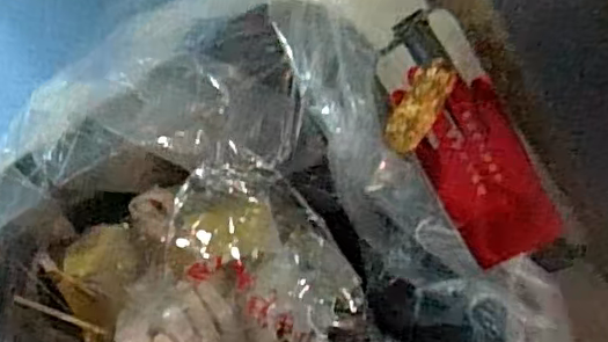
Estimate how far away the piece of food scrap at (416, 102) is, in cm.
54.5
